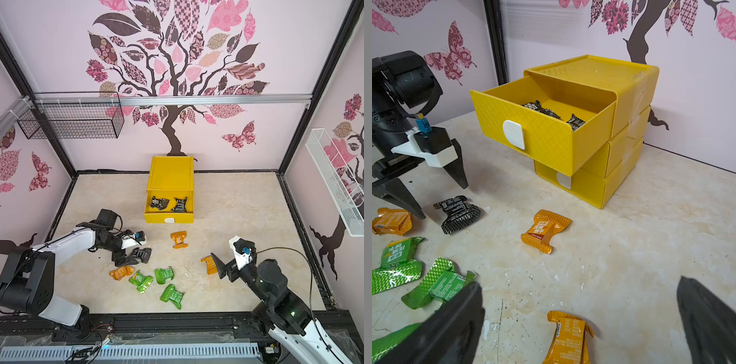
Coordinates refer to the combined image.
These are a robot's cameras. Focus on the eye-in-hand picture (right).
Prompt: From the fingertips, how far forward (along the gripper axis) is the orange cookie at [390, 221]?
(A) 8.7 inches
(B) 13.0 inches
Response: A

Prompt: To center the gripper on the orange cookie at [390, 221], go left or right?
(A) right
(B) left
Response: B

